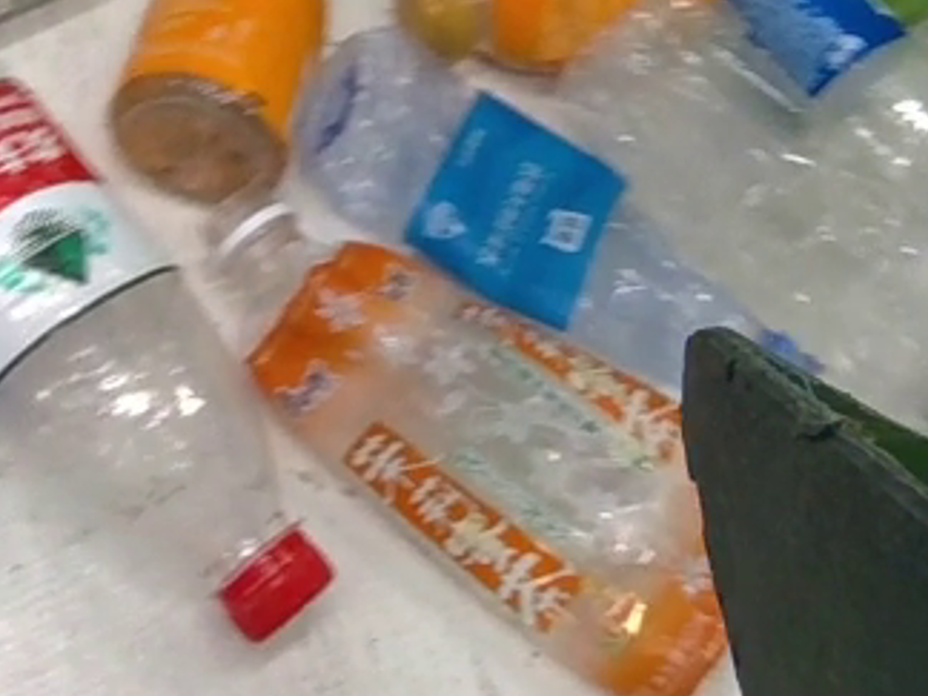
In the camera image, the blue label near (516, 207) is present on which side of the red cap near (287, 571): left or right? Right
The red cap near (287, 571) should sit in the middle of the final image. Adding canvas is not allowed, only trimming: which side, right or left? Right
